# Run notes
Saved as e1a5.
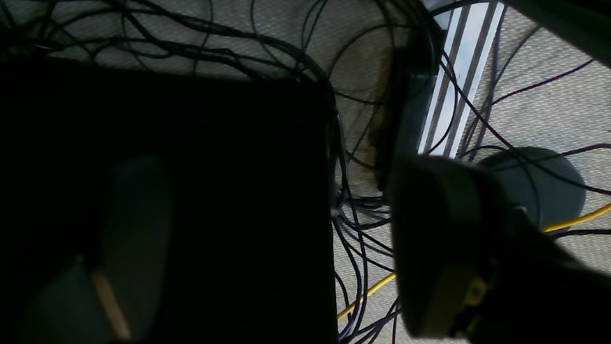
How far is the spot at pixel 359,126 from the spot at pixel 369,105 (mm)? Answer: It's about 34 millimetres.
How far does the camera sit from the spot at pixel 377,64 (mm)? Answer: The camera is 594 millimetres from the spot at pixel 377,64.
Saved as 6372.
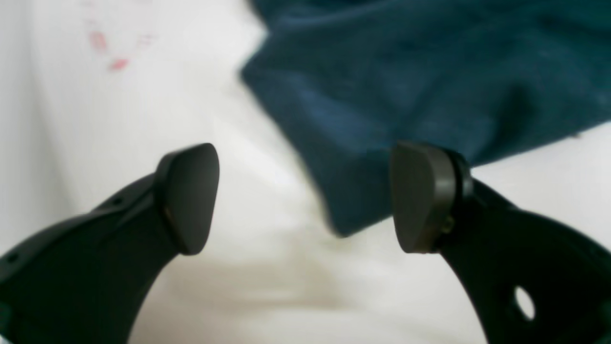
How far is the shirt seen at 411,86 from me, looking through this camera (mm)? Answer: Maybe 141 millimetres.
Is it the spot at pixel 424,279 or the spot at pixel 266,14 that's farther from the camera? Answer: That's the spot at pixel 266,14.
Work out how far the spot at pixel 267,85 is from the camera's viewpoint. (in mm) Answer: It's 185 millimetres away.
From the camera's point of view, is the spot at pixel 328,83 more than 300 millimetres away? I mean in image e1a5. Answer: yes
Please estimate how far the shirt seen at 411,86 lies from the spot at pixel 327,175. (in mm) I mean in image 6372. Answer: My estimate is 71 millimetres.
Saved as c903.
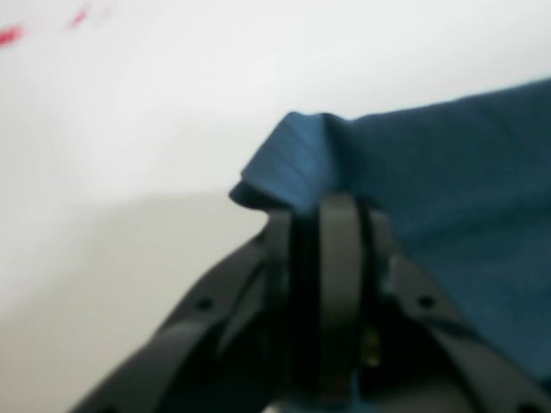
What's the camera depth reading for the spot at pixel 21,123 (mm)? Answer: 255 millimetres.
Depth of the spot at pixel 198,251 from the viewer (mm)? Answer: The camera is 208 millimetres from the spot at pixel 198,251.
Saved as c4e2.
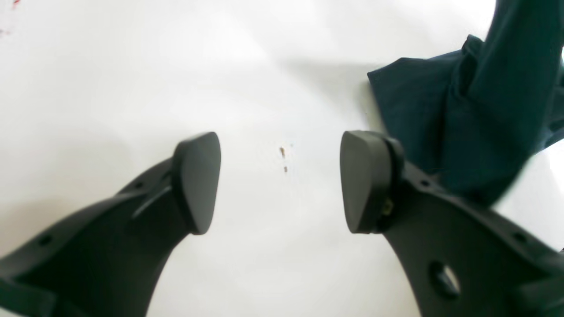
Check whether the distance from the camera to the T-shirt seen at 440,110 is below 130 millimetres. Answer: no
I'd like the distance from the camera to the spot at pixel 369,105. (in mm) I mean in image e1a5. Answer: 617 millimetres.
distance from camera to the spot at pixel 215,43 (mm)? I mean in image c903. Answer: Maybe 225 millimetres.
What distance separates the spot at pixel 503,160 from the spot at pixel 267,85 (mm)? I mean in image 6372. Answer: It's about 150 millimetres.
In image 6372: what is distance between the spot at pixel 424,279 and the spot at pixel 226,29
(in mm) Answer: ~222 millimetres
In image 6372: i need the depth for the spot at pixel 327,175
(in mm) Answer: Approximately 169 millimetres.
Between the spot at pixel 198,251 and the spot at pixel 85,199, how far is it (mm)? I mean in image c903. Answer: The distance is about 62 millimetres.
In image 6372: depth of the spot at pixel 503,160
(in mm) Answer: Depth: 126 millimetres.
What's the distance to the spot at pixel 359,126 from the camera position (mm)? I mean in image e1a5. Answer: Depth: 630 millimetres.
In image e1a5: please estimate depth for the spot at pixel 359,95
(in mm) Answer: It's 616 millimetres away.
